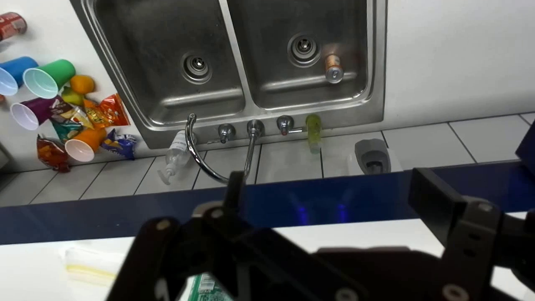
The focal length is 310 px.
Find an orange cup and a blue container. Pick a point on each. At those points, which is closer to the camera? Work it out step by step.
Orange cup: at (82, 145), depth ≈ 99.9 cm
Blue container: at (14, 68), depth ≈ 88.2 cm
Comparison: 88.2 < 99.9
Closer to the camera: blue container
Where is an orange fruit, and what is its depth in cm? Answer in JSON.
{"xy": [82, 84], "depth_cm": 96.7}
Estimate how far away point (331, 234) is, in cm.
32.8
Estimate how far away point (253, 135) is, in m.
1.01
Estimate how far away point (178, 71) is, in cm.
105.6
